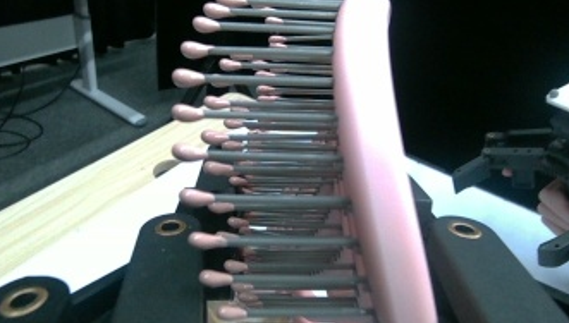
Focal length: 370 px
Operator: Work out how far the point at (150, 103) is from the camera's viewpoint.
[A] 695 inches
[B] 151 inches
[C] 324 inches
[D] 71 inches
Robot: [D]
Operator: Work out how far the brush located at (373, 152) is from the camera's viewpoint.
[A] 1 inch
[B] 2 inches
Robot: [B]
Operator: Work out how far the point at (153, 143) is from the camera's viewpoint.
[A] 13 inches
[B] 21 inches
Robot: [B]
Operator: Work out how far the point at (52, 155) is from the camera's viewpoint.
[A] 6 inches
[B] 26 inches
[C] 12 inches
[D] 55 inches
Robot: [D]
Operator: Work out how far the point at (0, 169) is from the camera's viewpoint.
[A] 100 inches
[B] 26 inches
[C] 197 inches
[D] 51 inches
Robot: [D]
Operator: Work out how far the point at (186, 4) is from the camera's viewpoint.
[A] 60 inches
[B] 84 inches
Robot: [A]
Operator: Please verify whether the lens is less than 4.1 inches from the point at (389, 227).
[A] Yes
[B] No
Robot: [A]
